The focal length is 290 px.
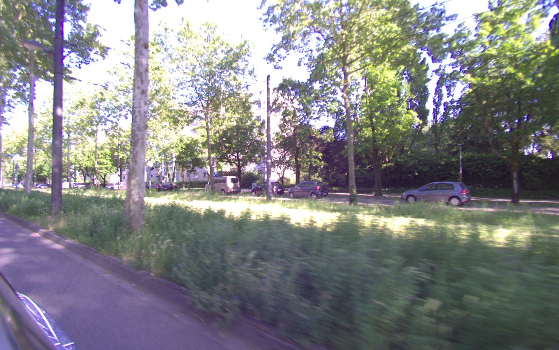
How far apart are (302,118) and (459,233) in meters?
25.4

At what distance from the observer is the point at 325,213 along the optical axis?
12.1 m

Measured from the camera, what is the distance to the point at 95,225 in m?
8.24

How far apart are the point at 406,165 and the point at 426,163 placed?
1.87 metres

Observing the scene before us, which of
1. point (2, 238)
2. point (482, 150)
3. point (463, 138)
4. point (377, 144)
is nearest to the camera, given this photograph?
point (2, 238)

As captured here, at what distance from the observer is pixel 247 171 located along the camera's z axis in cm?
6208

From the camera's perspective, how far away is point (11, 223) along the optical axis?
35.1 ft

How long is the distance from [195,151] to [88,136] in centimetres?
2056

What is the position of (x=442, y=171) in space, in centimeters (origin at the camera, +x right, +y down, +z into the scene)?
(1602, -24, 2780)

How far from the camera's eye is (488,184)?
85.5 ft

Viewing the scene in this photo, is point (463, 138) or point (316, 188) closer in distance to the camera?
point (316, 188)

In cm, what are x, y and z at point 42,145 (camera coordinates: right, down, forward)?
(-4446, -529, 5555)

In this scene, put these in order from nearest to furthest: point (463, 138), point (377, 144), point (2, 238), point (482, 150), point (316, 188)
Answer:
point (2, 238)
point (377, 144)
point (316, 188)
point (482, 150)
point (463, 138)

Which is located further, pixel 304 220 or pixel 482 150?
pixel 482 150

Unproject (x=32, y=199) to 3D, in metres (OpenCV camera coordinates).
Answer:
(-10.86, 1.13, 13.01)

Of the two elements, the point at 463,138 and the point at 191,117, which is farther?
the point at 463,138

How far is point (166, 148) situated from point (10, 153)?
57.8 metres

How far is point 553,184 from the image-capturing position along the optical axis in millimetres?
23264

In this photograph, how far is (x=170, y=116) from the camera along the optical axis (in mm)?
33571

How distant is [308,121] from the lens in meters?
32.2

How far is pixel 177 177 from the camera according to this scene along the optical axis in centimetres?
7765

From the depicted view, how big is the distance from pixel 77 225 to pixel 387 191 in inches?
1106

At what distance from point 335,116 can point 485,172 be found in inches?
554
